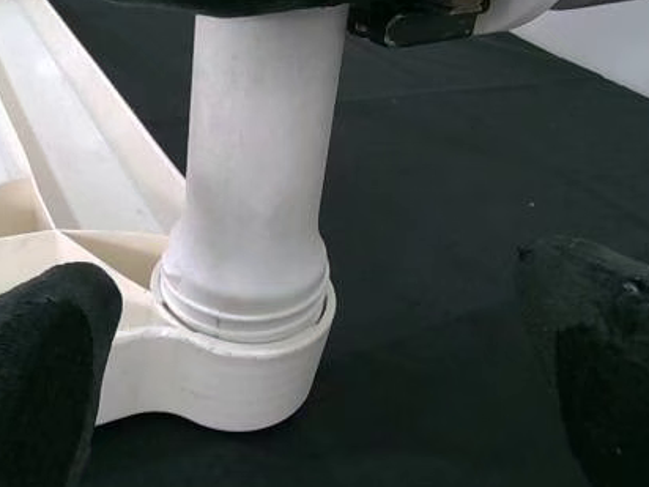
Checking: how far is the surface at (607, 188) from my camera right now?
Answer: 40.5 cm
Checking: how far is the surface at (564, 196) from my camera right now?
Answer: 38.4 cm
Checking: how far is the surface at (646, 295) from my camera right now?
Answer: 7.5 cm
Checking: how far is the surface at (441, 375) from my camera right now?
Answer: 23.5 cm
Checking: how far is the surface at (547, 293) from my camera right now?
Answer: 9.3 cm
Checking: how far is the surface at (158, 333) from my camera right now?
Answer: 18.2 cm
